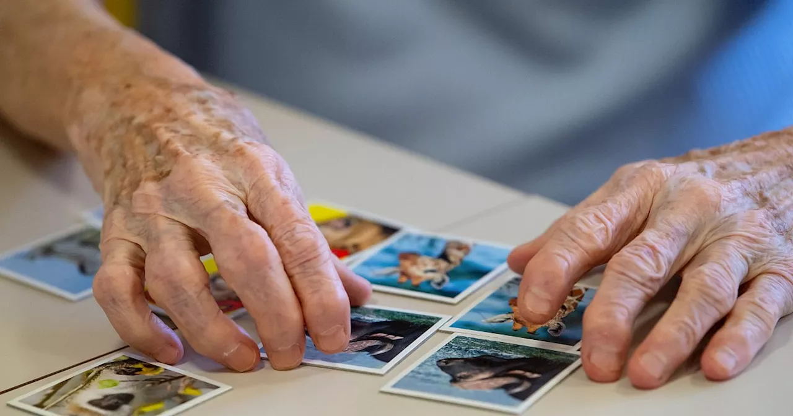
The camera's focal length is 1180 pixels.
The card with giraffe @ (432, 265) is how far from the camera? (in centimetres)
Close to 49.0 cm.

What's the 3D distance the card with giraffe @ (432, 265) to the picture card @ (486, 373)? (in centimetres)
It comes to 10.2 cm.

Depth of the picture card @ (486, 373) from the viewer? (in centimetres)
The picture card @ (486, 373) sits about 39.4 cm away.

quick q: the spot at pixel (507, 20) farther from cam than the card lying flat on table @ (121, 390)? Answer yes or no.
Yes.

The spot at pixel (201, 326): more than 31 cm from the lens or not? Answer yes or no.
Yes.

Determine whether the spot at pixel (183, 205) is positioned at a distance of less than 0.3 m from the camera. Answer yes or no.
No.

